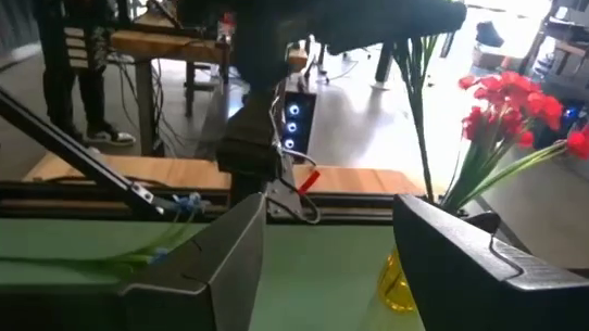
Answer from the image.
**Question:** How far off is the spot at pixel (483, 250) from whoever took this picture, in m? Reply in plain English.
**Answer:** About 0.07 metres from the camera.

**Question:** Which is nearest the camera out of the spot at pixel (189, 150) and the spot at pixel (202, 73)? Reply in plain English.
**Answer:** The spot at pixel (189, 150), I think.

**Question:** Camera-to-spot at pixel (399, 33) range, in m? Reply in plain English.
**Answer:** 0.22 metres or so.

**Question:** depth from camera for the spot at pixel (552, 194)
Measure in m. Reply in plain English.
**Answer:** 2.40 metres.

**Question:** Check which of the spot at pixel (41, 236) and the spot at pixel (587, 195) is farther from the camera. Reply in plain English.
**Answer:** The spot at pixel (587, 195) is further away.

